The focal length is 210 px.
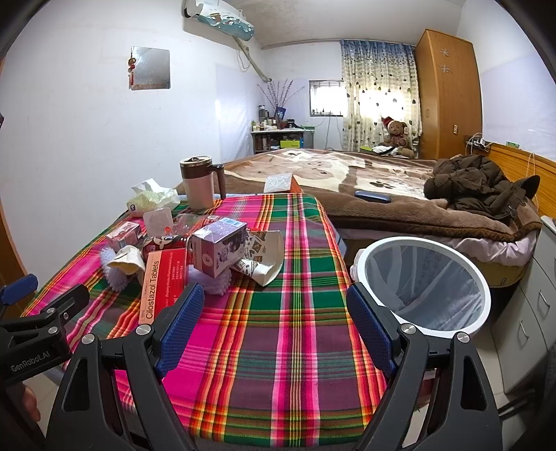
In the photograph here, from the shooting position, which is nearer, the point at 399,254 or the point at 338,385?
the point at 338,385

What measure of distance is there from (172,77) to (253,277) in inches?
72.48

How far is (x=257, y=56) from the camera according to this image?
2.220 m

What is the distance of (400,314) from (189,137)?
6.278 ft

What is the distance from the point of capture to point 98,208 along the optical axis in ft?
3.408

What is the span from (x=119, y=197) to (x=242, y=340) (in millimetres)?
1448

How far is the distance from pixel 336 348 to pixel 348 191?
739 millimetres

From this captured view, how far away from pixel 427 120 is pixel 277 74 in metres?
2.037

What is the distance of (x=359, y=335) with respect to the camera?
0.192 meters

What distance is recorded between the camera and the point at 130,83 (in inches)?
38.38

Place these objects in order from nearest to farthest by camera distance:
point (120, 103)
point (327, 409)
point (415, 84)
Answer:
point (327, 409), point (120, 103), point (415, 84)

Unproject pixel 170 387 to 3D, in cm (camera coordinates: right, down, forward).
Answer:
(-9.6, 14.6, 14.2)

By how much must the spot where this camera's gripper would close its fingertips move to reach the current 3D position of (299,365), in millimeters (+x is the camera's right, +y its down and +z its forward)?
(24, 89, 40)

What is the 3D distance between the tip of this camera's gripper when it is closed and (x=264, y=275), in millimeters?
144

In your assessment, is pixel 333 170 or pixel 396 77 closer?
pixel 333 170

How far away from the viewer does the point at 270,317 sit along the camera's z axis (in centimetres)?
22.8

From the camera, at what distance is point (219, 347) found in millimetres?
191

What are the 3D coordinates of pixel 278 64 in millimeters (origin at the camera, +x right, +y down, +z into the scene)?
(77, -2344, 2337)

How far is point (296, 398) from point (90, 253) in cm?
49.2

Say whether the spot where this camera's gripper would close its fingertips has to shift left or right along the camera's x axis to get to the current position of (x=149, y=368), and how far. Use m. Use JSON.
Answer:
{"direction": "left", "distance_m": 0.041}

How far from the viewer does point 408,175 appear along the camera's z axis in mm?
1138

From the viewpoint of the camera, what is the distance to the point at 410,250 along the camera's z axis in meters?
0.352

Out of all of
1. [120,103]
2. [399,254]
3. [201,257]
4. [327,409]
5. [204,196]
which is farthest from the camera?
[120,103]

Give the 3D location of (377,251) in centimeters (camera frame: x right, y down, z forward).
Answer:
(18.1, 3.6, 34.0)

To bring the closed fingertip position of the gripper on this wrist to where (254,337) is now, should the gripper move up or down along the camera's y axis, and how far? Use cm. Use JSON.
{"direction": "down", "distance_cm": 7.5}

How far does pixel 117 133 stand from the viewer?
1.041 metres

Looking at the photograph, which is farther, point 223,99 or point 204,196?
point 223,99
